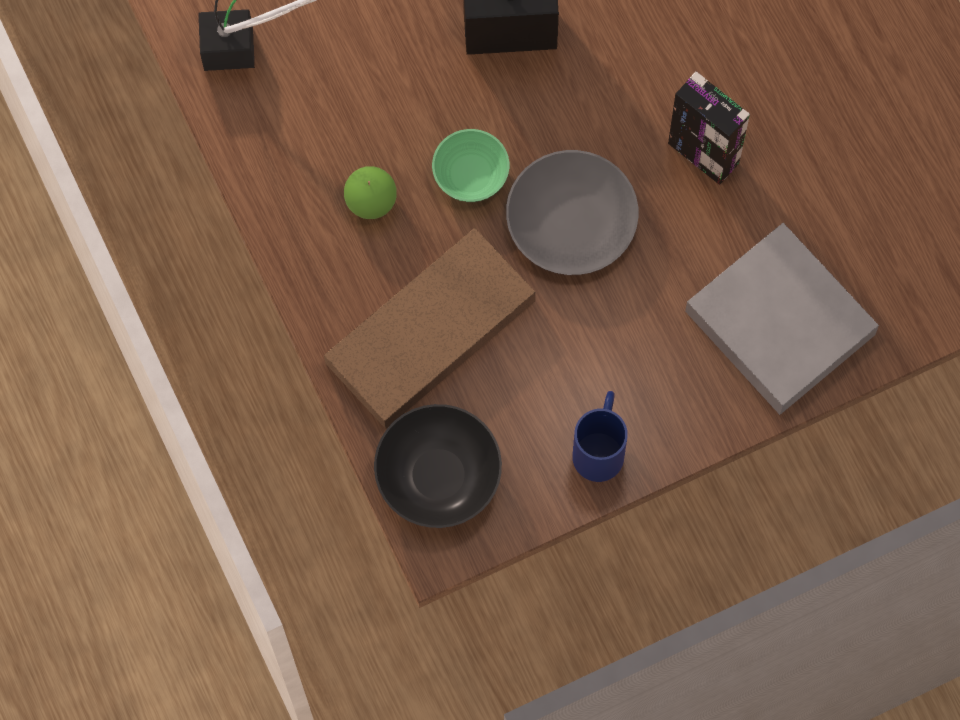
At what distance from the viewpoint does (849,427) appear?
4.736 metres

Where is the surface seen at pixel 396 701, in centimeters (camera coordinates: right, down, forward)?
(-12.6, 51.6, 461.6)

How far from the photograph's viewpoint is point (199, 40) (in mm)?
3982

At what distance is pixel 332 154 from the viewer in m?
4.001

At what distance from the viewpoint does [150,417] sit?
474.7 cm

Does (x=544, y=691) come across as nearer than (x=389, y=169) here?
No

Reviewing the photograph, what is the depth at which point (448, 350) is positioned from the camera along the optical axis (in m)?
3.882

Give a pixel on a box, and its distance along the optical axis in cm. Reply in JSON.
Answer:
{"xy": [781, 318], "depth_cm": 388.7}

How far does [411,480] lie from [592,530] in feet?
2.851

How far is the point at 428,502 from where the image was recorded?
3860 mm

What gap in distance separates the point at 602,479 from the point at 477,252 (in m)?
0.335

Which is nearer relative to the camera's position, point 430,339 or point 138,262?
point 430,339

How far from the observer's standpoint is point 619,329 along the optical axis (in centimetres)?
393.0

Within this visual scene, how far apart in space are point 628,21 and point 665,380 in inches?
19.64

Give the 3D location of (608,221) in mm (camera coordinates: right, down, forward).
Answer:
(167, -180, 3967)

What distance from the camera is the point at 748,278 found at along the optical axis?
12.805 feet

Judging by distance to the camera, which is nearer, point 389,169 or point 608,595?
point 389,169

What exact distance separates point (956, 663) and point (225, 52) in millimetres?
1410
